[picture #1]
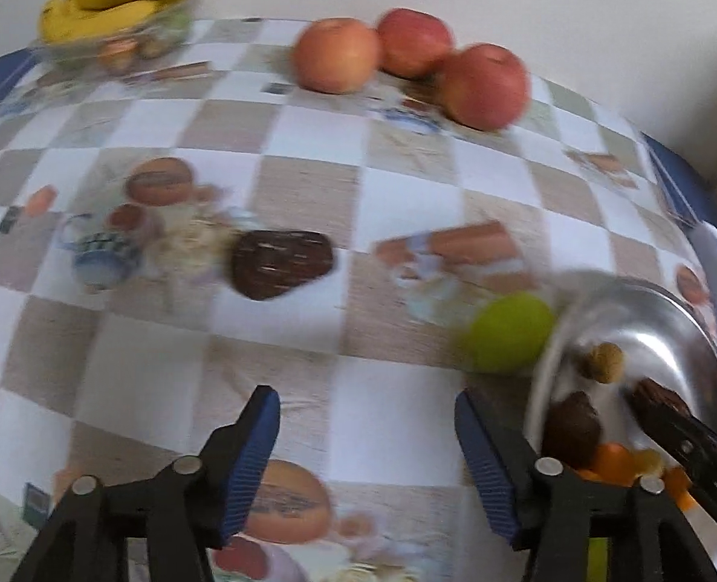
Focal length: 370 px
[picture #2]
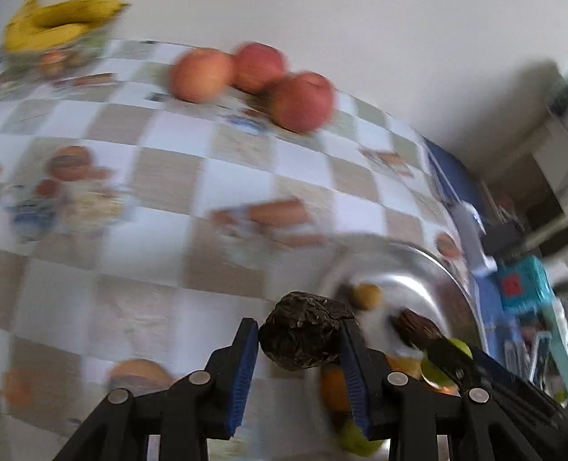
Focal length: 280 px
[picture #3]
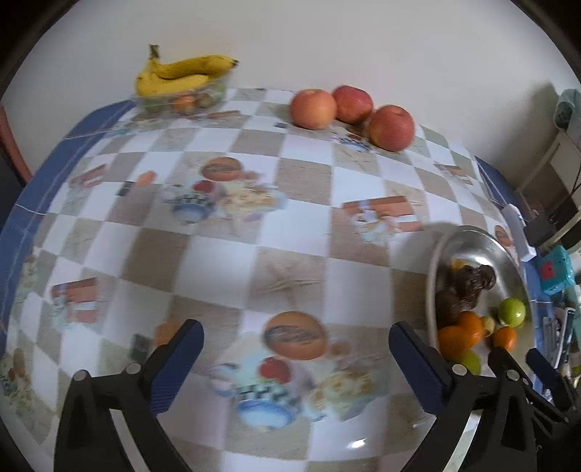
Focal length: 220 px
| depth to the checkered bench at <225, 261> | 0.193m. |
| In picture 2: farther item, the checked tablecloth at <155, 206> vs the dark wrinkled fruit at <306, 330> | The checked tablecloth. |
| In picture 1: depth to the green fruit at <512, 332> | 0.166m. |
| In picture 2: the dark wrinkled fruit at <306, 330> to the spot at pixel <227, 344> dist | 0.100m. |
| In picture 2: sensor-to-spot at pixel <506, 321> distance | 0.335m. |
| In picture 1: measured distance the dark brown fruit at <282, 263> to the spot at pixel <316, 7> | 0.347m. |
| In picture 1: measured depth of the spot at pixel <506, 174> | 0.256m. |
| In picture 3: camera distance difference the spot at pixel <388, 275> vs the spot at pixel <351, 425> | 0.067m. |
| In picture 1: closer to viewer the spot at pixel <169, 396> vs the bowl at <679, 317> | The spot at pixel <169, 396>. |
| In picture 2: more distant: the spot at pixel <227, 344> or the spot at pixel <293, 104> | The spot at pixel <293, 104>. |
